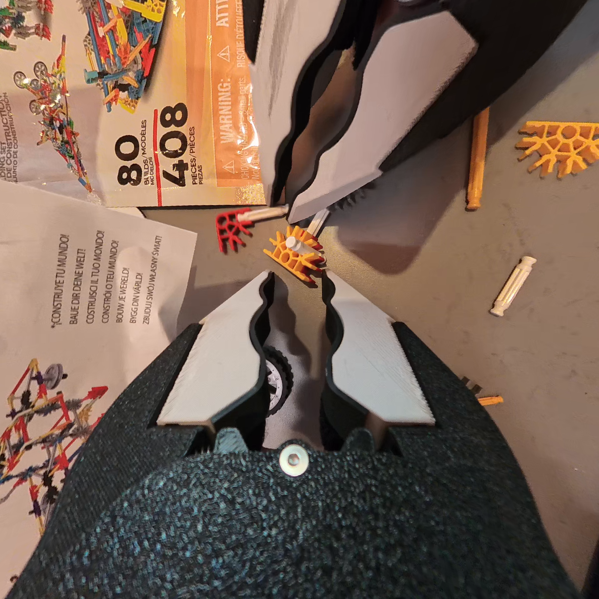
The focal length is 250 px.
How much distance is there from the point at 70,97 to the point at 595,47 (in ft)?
1.00

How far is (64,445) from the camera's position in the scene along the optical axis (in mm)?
77

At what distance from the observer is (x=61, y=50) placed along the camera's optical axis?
0.553ft

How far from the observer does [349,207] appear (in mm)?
150

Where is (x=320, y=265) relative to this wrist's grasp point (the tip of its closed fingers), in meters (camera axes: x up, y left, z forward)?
(0.006, -0.013, 0.003)

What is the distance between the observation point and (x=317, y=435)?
0.536ft

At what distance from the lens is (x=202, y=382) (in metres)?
0.07

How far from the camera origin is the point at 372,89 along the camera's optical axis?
84mm

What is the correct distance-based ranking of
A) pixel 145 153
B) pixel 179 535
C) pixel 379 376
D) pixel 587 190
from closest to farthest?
1. pixel 179 535
2. pixel 379 376
3. pixel 587 190
4. pixel 145 153

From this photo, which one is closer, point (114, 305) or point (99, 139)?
point (114, 305)

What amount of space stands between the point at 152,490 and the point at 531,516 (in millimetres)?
71

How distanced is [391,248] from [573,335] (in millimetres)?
105

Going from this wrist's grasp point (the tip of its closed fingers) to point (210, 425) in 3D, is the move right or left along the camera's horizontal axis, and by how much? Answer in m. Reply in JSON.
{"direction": "left", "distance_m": 0.022}

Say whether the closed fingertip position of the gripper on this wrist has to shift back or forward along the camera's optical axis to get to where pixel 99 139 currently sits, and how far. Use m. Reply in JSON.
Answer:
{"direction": "forward", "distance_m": 0.019}

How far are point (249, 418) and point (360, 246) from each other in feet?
0.38

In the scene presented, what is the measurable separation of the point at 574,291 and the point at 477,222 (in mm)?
61

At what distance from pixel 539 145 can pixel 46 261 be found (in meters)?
0.21

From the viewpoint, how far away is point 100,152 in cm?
17.1

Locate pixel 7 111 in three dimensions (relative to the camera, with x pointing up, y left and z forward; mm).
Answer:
(135, 210, 181)

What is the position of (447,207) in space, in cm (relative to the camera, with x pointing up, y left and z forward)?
(5.1, -8.3, 14.0)

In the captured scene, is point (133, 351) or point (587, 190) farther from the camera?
point (587, 190)

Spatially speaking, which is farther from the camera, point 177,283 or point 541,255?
point 541,255

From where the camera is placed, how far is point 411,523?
0.04 m

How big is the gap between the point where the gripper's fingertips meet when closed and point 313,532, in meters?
0.12

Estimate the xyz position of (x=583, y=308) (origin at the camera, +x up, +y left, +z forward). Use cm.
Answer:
(-0.5, -14.9, 13.2)

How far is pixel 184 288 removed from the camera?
0.304ft

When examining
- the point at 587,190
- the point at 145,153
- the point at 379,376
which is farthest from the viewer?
the point at 145,153
